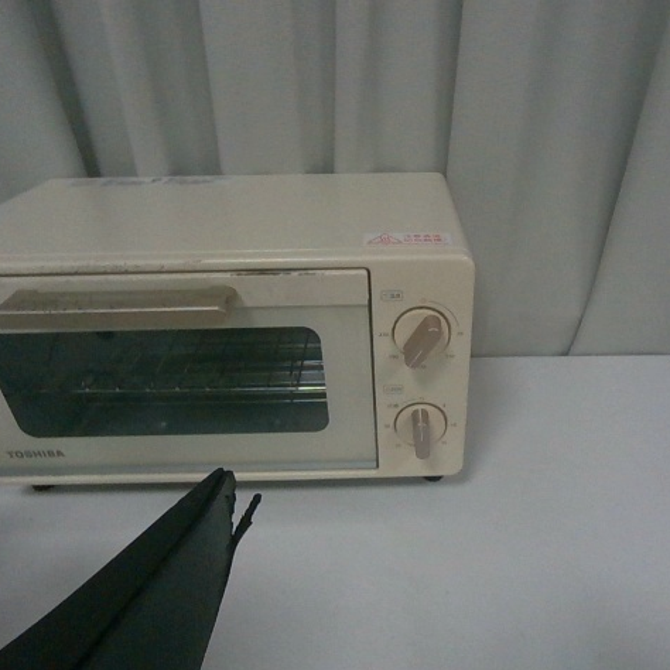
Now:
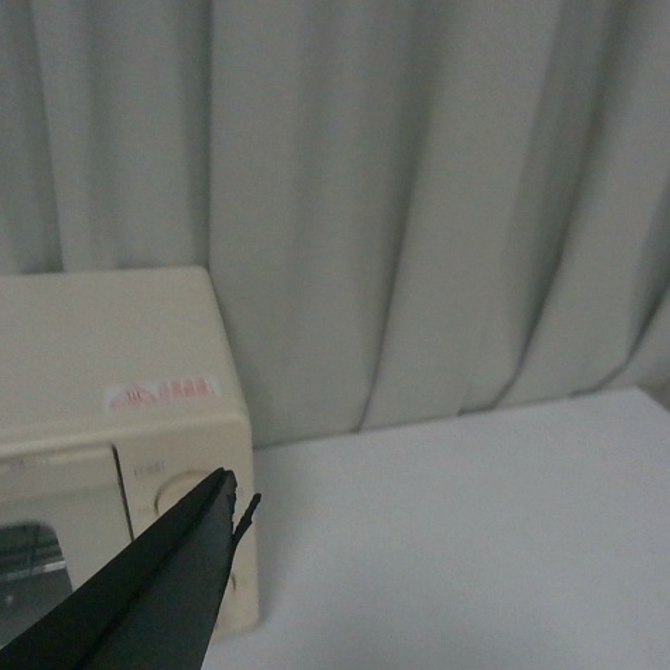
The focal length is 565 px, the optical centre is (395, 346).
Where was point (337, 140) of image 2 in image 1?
[571, 51]
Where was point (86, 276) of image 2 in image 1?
[351, 173]
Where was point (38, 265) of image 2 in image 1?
[317, 168]
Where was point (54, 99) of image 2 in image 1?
[343, 23]
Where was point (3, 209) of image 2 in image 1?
[298, 119]
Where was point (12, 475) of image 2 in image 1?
[298, 282]
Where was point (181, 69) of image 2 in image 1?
out of view
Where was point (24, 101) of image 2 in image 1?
[321, 28]
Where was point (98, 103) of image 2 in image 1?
[373, 26]
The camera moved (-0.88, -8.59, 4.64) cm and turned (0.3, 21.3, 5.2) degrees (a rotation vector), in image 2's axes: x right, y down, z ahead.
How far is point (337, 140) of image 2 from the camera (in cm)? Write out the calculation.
Same point in image 1: (571, 51)
Lens distortion: small
Corrected for the turn = (571, 51) rotated by (-0.3, -21.3, -5.2) degrees = (330, 60)
Parallax in y = 60 - 140 = -80 px
Pixels from centre = 60 - 346 = -286 px
Depth = (focal length * move down - pixels from centre * move ahead) / parallax = (565 * (-8.59) - (-286) * 4.64) / (-80) = (-4853.35 - (-1327.04)) / (-80) = -3526.31 / (-80) = 44.1 cm
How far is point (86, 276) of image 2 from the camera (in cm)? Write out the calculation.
Same point in image 1: (351, 173)
Lens distortion: small
Corrected for the turn = (351, 173) rotated by (-0.3, -21.3, -5.2) degrees = (105, 172)
Parallax in y = 172 - 276 = -104 px
Pixels from centre = 172 - 346 = -174 px
Depth = (focal length * move down - pixels from centre * move ahead) / parallax = (565 * (-8.59) - (-174) * 4.64) / (-104) = (-4853.35 - (-807.36)) / (-104) = -4045.99 / (-104) = 38.9 cm
